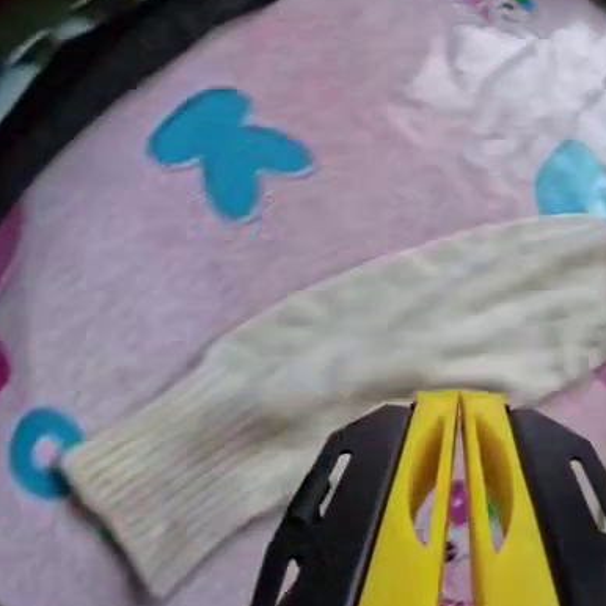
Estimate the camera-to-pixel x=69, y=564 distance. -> about 231 millimetres
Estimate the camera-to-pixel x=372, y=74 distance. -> about 373 millimetres
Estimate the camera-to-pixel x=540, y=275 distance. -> about 354 millimetres
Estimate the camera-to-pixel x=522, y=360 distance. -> about 332 millimetres
